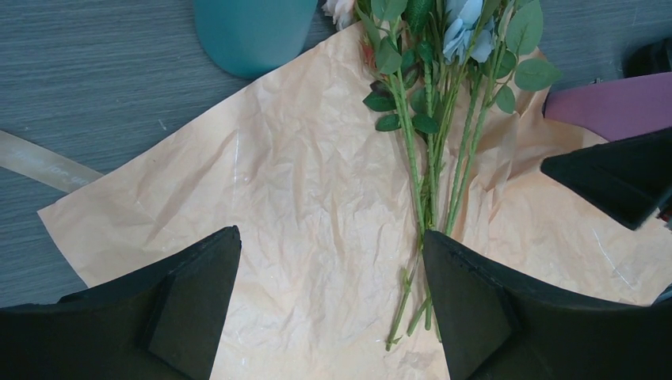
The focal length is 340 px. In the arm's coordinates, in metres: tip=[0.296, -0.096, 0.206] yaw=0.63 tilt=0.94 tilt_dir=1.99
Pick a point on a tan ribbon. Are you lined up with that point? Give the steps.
Tan ribbon: pixel (26, 158)
Going straight down, the gripper lands at: (279, 217)
Gap right in the picture ≈ -0.202 m
Gap up in the picture ≈ 0.049 m
Picture right, in the arm's axes = (cos(yaw), sin(yaw)) = (cos(0.63), sin(0.63)) = (0.808, 0.589)
Picture up, in the arm's axes = (-sin(yaw), cos(yaw)) = (-0.589, 0.808)
Move = gap right * picture right + gap up * picture up = -0.202 * (0.808, 0.589) + 0.049 * (-0.589, 0.808) = (-0.192, -0.079) m
Target = tip + move = (0.296, -0.096) + (-0.192, -0.079) = (0.104, -0.175) m
Distance to move = sqrt((-0.192)^2 + (-0.079)^2) = 0.208 m
Lined up (within 0.02 m)? 0.208 >= 0.02, so no
